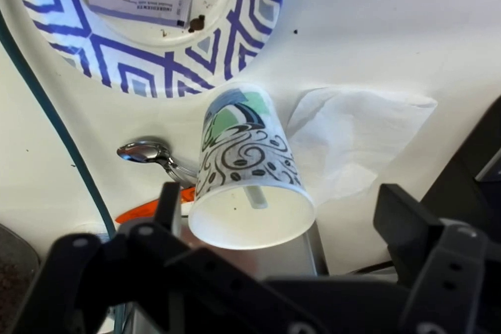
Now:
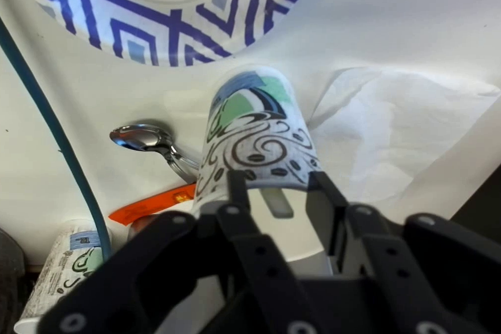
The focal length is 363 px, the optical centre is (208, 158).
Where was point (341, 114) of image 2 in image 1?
[309, 125]
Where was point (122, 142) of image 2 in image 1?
[128, 157]
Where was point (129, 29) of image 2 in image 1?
[133, 70]
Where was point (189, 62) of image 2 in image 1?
[181, 94]
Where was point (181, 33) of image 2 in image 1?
[174, 71]
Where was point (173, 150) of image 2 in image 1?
[170, 161]
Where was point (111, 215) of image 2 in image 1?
[117, 219]
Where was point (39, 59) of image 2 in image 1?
[57, 92]
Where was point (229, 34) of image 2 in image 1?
[212, 72]
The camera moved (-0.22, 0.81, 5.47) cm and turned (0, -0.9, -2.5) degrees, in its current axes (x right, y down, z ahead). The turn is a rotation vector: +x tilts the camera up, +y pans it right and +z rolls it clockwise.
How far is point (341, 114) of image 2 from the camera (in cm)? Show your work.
In image 1: (309, 125)
Lens distortion: small
Corrected for the turn = (309, 125) rotated by (0, 0.9, 2.5) degrees = (317, 129)
Disparity in x = 317 - 341 = -24 px
Pixels from centre = 317 - 208 = 109 px
Depth = (focal length * move right - pixels from centre * move ahead) / disparity = (363 * (-0.22) - 109 * 5.47) / (-24) = (-79.86 - 596.23) / (-24) = -676.09 / (-24) = 28.2 cm
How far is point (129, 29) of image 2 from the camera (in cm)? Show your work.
In image 1: (133, 70)
Lens distortion: small
Corrected for the turn = (133, 70) rotated by (0, 0.9, 2.5) degrees = (143, 67)
Disparity in y = 67 - 29 = 38 px
Pixels from centre = 67 - 158 = -91 px
Depth = (focal length * move down - pixels from centre * move ahead) / disparity = (363 * 0.81 - (-91) * 5.47) / 38 = (294.03 - (-497.77)) / 38 = 791.8 / 38 = 20.8 cm
